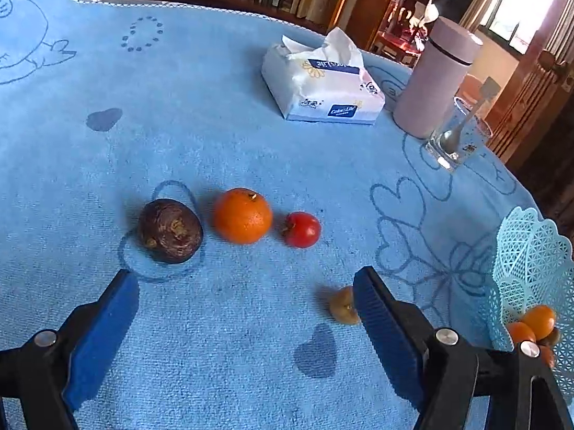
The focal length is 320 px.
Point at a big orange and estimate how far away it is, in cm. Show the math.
Location: (241, 211)
Opposite edges: (213, 215), (272, 215)
Size in the image = 272 - 213 = 59 px
Physical size: about 3.9 cm
Depth = focal length * physical size / size in the image = 320 * 3.9 / 59 = 21.2 cm
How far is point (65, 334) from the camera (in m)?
0.070
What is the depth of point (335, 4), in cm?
106.5
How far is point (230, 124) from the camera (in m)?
0.296
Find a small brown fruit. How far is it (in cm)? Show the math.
Location: (169, 226)
Opposite edges: (145, 206), (193, 254)
Size in the image = sqrt((193 - 145)^2 + (254 - 206)^2) = 68 px
Physical size: about 4.2 cm
Depth = focal length * physical size / size in the image = 320 * 4.2 / 68 = 19.8 cm
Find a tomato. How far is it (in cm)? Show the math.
Location: (302, 231)
Opposite edges: (284, 225), (320, 234)
Size in the image = sqrt((320 - 284)^2 + (234 - 225)^2) = 37 px
Physical size: about 2.7 cm
Depth = focal length * physical size / size in the image = 320 * 2.7 / 37 = 23.4 cm
